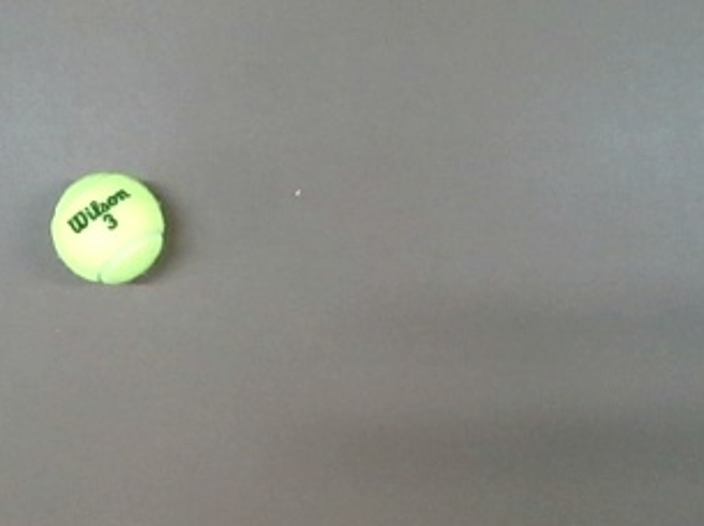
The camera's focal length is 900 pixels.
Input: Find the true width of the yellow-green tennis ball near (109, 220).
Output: roughly 6.6 centimeters
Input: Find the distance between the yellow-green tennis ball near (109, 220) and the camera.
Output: Approximately 52.9 centimeters.
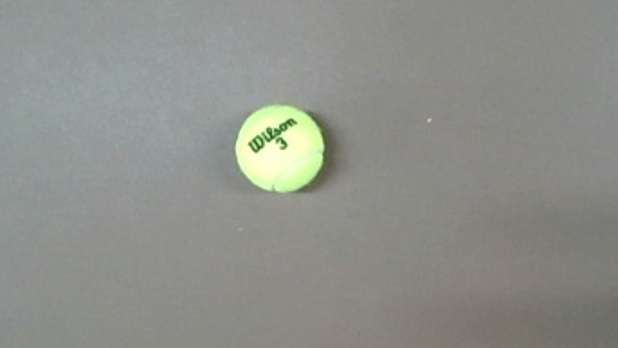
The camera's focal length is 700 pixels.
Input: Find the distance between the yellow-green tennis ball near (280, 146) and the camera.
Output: Approximately 52.4 centimeters.
